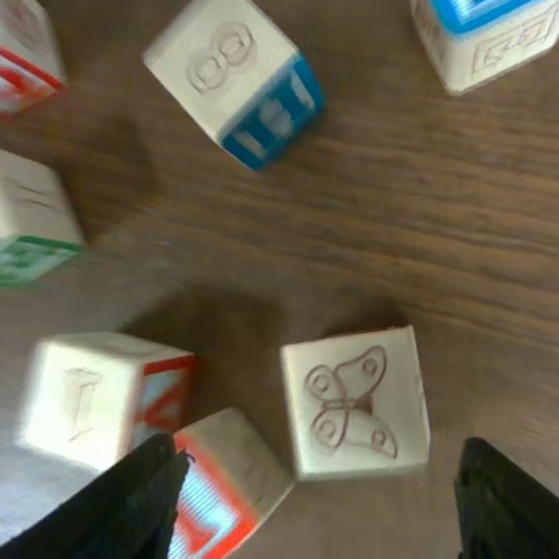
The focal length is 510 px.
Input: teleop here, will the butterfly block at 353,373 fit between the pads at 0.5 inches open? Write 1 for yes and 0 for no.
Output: 0
